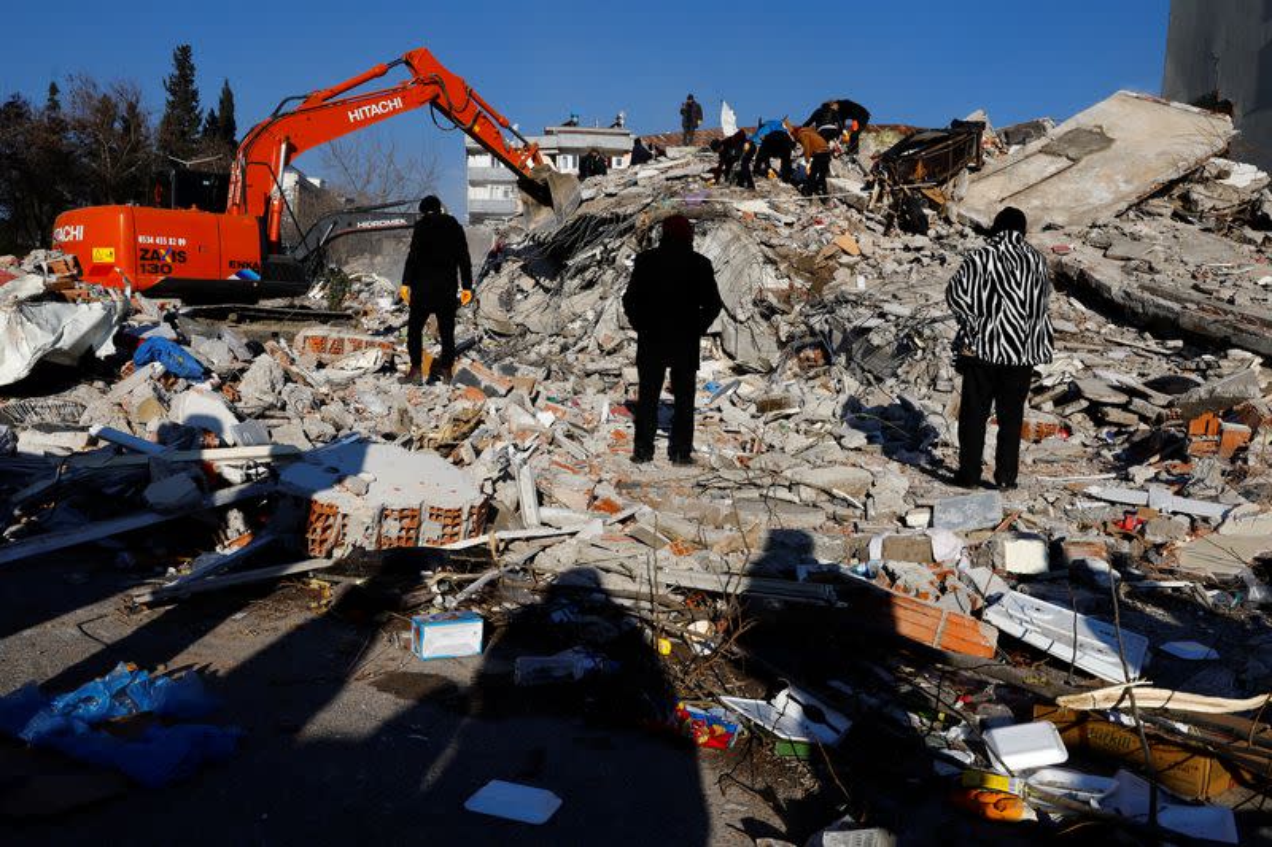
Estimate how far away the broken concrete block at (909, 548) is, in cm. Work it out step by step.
Opposite edges: (878, 547), (932, 550)
True size: about 27.8 cm
Size in the image = sqrt((932 - 878)^2 + (550 - 547)^2) = 54 px
Focal length: about 980 px
Distance = focal length * true size / size in the image = 980 * 27.8 / 54 = 504.5 cm
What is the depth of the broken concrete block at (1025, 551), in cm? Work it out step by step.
Opposite edges: (994, 554), (1049, 554)
True size: about 27.8 cm
Size in the image = 1049 - 994 = 55 px
Distance = focal length * true size / size in the image = 980 * 27.8 / 55 = 495.3 cm
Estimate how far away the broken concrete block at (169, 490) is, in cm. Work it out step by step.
Opposite edges: (145, 502), (199, 485)
True size: about 28.3 cm
Size in the image = sqrt((199 - 145)^2 + (502 - 485)^2) = 57 px
Distance = focal length * true size / size in the image = 980 * 28.3 / 57 = 486.6 cm
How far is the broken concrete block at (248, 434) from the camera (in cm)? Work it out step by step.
Opposite edges: (225, 438), (270, 435)
True size: about 28.4 cm
Size in the image = sqrt((270 - 225)^2 + (438 - 435)^2) = 45 px
Distance = focal length * true size / size in the image = 980 * 28.4 / 45 = 618.5 cm
